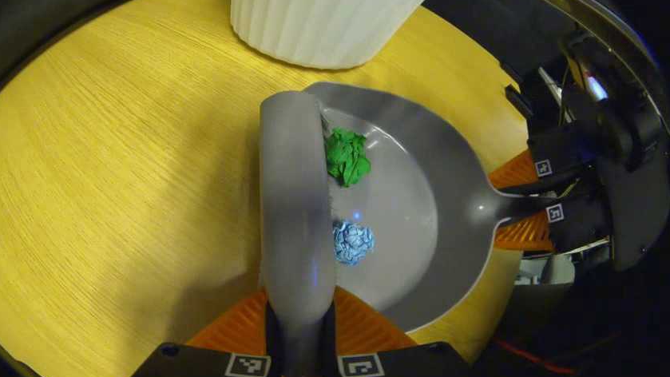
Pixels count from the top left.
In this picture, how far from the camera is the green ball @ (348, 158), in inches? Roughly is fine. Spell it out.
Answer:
eight inches
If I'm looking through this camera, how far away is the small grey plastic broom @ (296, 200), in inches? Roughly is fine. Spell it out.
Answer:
five inches
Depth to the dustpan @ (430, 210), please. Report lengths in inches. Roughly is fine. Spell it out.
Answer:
ten inches
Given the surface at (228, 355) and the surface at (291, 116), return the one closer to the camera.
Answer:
the surface at (228, 355)
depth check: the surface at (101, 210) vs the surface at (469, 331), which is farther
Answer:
the surface at (469, 331)
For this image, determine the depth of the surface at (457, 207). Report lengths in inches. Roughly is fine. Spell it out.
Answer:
nine inches
